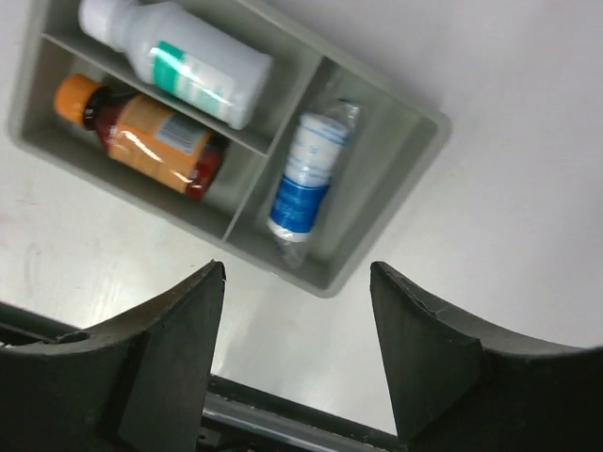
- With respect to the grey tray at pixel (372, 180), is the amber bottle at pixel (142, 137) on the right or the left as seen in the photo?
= left
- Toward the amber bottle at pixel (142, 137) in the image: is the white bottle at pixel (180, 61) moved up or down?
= down
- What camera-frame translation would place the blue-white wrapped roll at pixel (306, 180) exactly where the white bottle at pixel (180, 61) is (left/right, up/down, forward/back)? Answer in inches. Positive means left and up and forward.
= +2.6, +2.3, -1.4
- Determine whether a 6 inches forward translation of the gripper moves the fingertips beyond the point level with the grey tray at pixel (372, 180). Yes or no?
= yes
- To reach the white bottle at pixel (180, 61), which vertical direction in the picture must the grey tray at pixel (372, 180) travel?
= up
